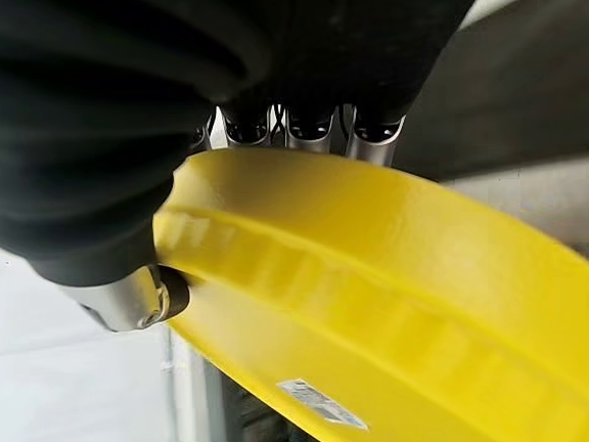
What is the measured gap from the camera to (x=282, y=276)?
0.246 ft

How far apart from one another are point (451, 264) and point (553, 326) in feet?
0.07

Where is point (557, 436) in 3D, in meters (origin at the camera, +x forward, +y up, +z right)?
(0.060, -0.041, 0.050)

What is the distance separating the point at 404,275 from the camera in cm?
6.5

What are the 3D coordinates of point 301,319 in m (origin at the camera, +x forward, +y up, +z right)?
(0.074, -0.023, 0.002)

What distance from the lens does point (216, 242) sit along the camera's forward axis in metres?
0.08

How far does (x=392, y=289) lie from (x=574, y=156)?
0.11 meters

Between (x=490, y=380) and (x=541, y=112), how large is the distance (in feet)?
0.37

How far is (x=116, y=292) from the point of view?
7.5 centimetres

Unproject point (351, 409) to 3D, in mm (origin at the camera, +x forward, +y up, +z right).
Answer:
(138, -84, 25)

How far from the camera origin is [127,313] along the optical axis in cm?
8.3

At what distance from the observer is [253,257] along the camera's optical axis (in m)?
0.08

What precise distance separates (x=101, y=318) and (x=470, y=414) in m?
0.09

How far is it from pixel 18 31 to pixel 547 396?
9.8 centimetres

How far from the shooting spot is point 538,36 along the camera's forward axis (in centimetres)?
12.4

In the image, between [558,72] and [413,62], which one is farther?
[558,72]

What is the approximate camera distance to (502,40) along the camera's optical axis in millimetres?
132

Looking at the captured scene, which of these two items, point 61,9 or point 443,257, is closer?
point 61,9

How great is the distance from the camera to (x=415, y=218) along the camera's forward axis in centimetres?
7.1

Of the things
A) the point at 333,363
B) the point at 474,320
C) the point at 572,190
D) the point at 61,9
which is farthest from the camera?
the point at 572,190

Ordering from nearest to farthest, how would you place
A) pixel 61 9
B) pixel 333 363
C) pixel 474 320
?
pixel 61 9, pixel 474 320, pixel 333 363

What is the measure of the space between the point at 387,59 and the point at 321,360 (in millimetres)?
89
